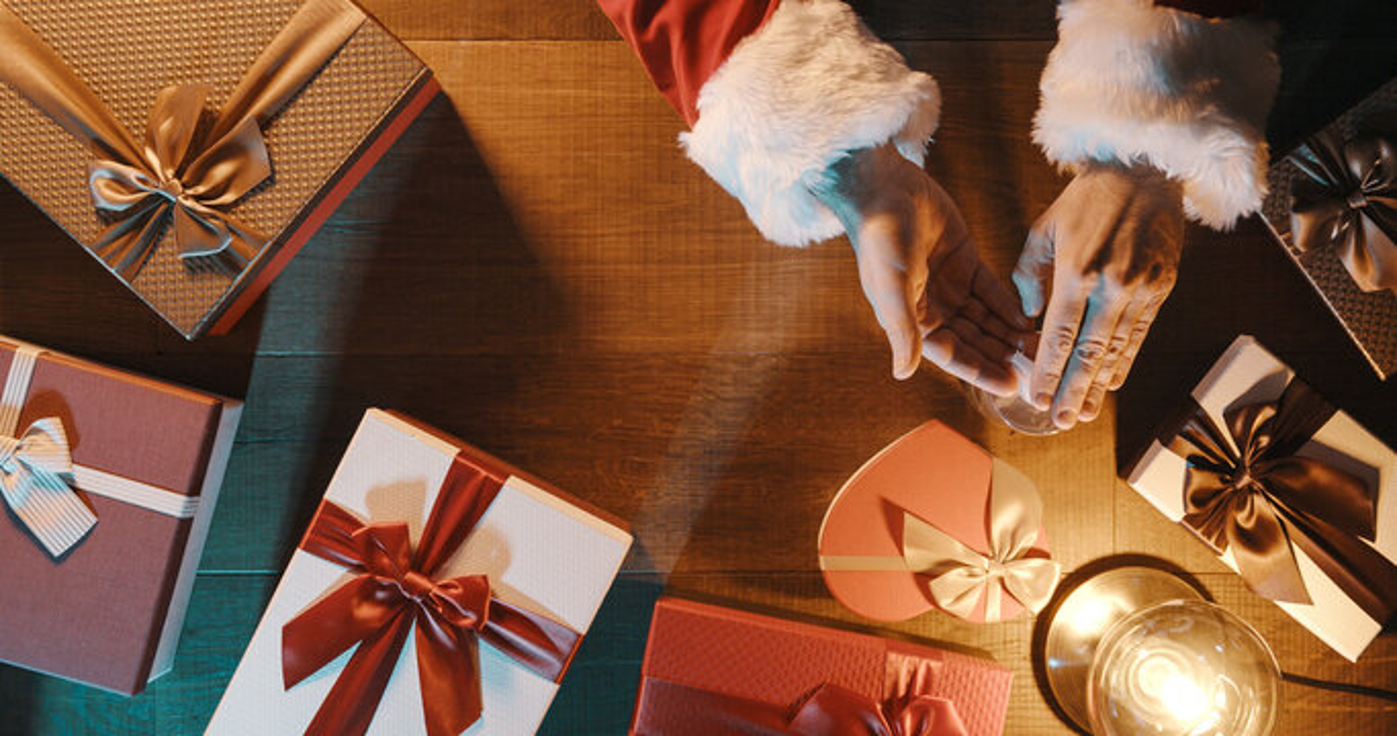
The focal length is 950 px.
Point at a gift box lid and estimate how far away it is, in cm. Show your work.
Pixel: (931, 499)
Edges: (825, 581), (1011, 467)
Size in pixels = √((1011 − 825)² + (581 − 467)²) = 218 px
True size ≈ 15.5 cm
Distance from the camera = focal length × true size ÷ size in pixels = 950 × 15.5 ÷ 218 = 67.5 cm
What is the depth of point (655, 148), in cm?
70.9
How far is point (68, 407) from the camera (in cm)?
63.5
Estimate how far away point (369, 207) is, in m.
0.707
